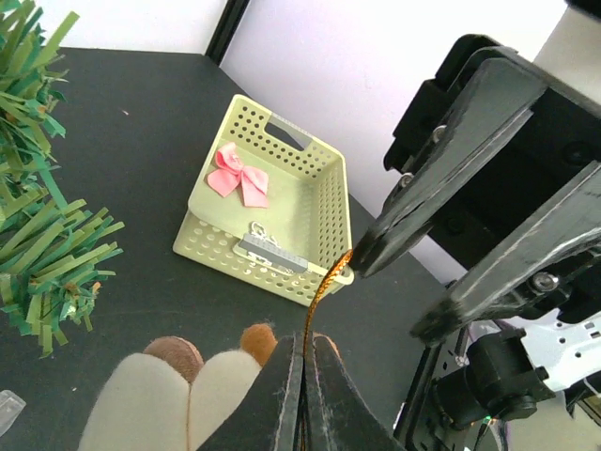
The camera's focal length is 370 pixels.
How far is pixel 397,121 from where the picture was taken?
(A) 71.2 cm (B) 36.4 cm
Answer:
(A) 71.2 cm
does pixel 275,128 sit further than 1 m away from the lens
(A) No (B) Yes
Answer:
(A) No
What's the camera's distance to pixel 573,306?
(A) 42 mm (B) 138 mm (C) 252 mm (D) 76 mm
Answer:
(B) 138 mm
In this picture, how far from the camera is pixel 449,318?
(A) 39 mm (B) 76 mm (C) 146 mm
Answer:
(B) 76 mm
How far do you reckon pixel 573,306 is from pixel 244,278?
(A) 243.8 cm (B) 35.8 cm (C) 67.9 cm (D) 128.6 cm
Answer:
(B) 35.8 cm
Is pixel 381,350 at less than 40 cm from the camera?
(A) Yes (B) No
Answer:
(B) No
